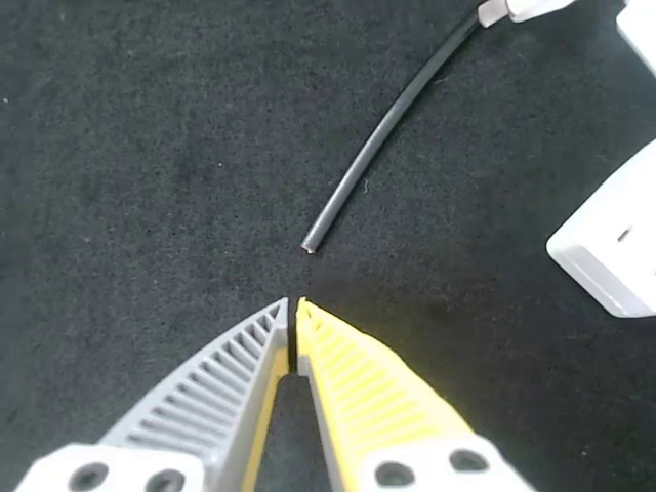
### How far away from the viewer does point [595, 457] sit (inches)?
5.0 inches or so.

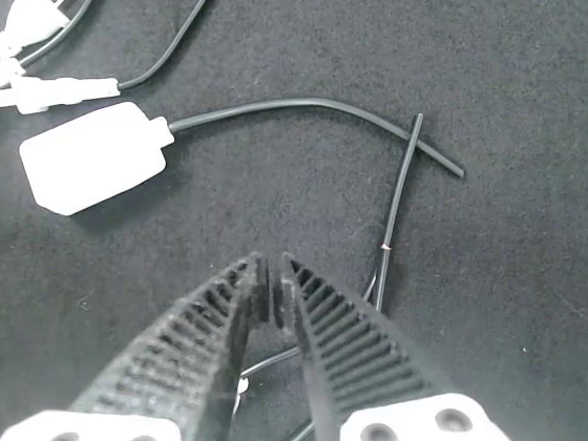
### How far away from the viewer does point [271, 233] sit (inches)?
7.6 inches or so.

